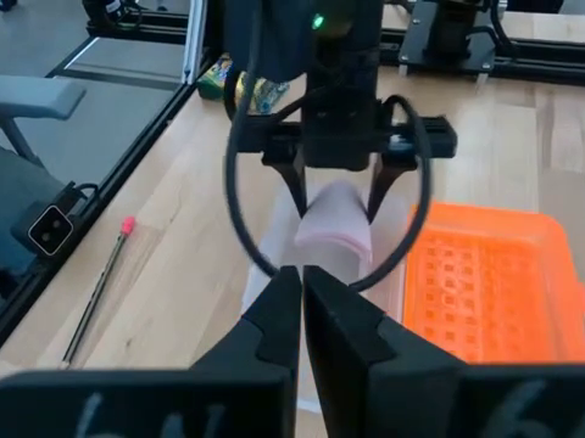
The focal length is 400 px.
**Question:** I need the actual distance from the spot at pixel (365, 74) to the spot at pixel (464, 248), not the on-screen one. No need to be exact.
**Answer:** Straight line: 21 cm.

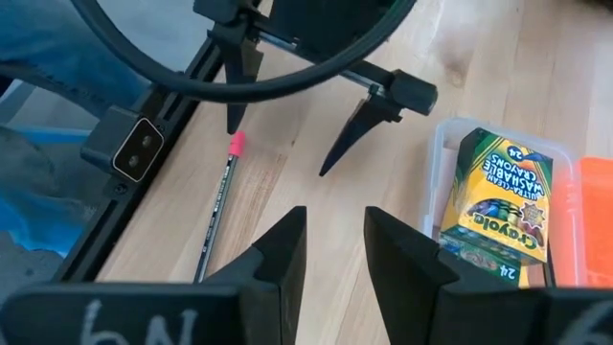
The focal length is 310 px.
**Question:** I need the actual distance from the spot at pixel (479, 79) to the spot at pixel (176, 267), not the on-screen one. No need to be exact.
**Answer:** Straight line: 36 cm.

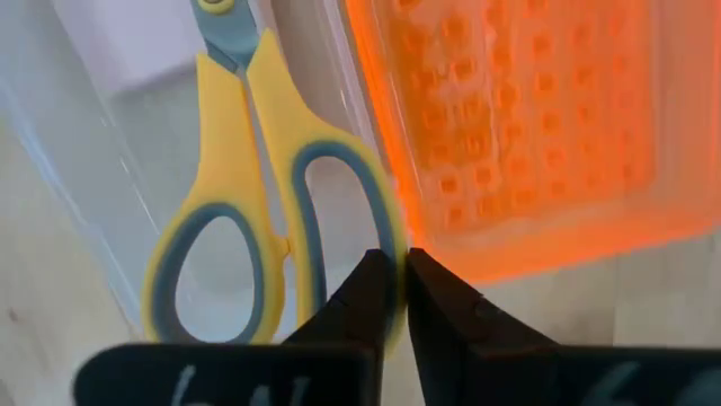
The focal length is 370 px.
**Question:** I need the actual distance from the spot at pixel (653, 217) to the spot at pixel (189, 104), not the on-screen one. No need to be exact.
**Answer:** Straight line: 23 cm.

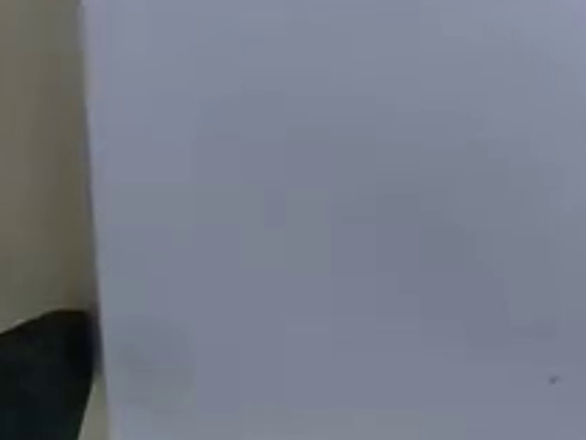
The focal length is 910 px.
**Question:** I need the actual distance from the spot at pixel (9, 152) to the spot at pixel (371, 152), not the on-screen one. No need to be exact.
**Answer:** Straight line: 4 cm.

